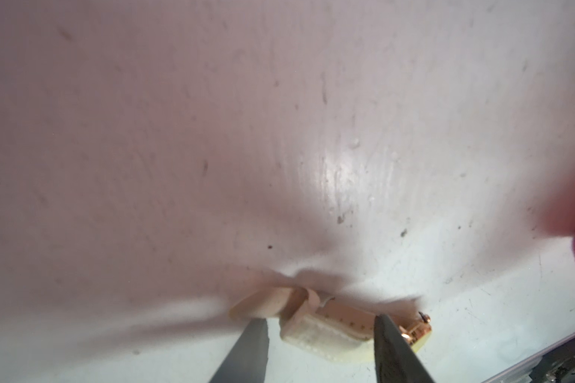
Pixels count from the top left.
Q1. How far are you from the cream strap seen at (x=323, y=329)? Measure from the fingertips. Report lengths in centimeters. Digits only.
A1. 0.4

